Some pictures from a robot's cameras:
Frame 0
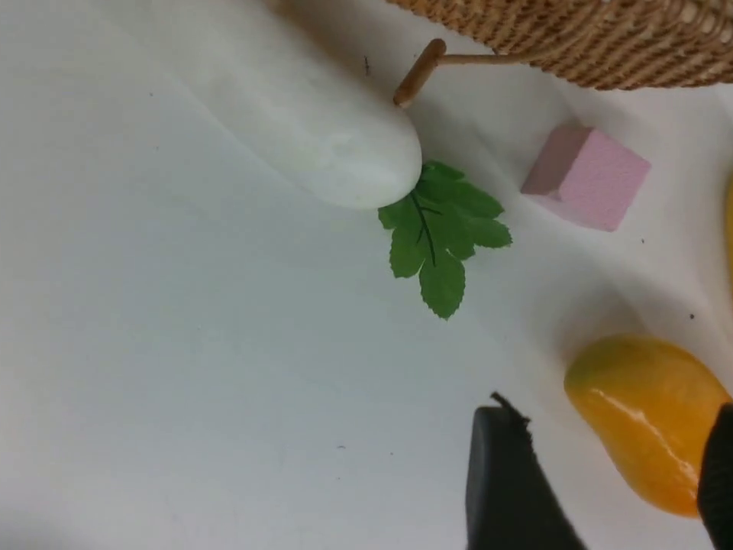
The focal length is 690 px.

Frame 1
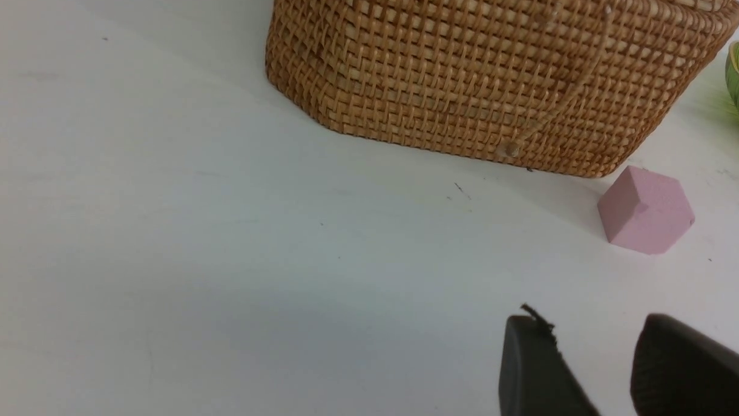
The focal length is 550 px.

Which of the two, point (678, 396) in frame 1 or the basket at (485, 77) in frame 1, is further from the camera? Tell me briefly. That would be the basket at (485, 77) in frame 1.
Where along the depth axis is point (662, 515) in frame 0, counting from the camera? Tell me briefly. Somewhere near 39.5 centimetres.
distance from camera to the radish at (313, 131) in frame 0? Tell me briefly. Its depth is about 26.0 centimetres.
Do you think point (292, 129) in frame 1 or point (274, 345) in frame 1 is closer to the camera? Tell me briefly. Point (274, 345) in frame 1.
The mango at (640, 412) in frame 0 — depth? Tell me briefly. Somewhere near 31.7 centimetres.
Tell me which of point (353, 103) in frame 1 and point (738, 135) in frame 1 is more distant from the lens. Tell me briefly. point (738, 135) in frame 1
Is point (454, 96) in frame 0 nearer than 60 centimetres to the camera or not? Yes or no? Yes.
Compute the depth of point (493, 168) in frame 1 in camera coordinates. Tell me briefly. Point (493, 168) in frame 1 sits about 34.8 centimetres away.
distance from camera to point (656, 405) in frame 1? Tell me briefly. About 10.8 centimetres.
